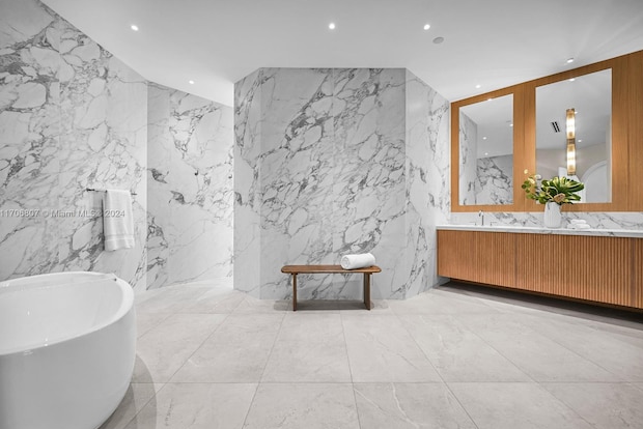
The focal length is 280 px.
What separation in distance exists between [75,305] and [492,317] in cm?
336

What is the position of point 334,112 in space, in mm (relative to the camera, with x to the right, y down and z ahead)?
(148, -1151, 3161)

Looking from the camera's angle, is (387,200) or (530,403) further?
(387,200)

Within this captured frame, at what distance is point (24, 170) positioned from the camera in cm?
225

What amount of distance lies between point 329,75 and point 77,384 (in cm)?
321

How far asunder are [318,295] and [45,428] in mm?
2345

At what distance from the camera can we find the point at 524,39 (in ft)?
8.55

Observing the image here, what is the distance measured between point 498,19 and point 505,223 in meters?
2.27

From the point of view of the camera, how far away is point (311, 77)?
316 centimetres

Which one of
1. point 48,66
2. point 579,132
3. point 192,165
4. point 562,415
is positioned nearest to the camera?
point 562,415

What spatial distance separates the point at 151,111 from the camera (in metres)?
3.57

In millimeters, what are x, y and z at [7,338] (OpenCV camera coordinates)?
(-1901, 752, 1719)

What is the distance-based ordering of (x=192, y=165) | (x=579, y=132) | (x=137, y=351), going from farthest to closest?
1. (x=192, y=165)
2. (x=579, y=132)
3. (x=137, y=351)

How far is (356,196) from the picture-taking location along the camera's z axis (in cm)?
317

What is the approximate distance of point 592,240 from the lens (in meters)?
2.58

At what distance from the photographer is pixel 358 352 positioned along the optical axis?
1943 millimetres

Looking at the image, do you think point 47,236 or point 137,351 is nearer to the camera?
point 137,351

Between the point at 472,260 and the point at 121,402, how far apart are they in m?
3.44

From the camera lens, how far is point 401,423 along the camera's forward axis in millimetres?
1292

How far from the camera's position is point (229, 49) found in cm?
284

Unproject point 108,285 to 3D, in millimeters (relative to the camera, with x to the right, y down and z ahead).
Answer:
(-1456, 486, 1931)

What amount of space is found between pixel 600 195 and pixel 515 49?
177 cm

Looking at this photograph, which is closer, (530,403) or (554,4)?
(530,403)
